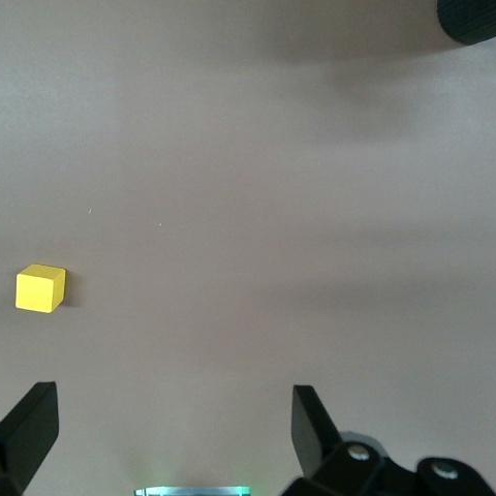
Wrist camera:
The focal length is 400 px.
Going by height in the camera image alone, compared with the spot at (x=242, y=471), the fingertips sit higher.
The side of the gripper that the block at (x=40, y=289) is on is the left.
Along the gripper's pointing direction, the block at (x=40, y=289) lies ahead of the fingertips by 36.6 cm.
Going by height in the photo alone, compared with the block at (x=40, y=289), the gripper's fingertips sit lower.
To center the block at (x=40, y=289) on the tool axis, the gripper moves 20.4 cm to the left and 3.6 cm down.
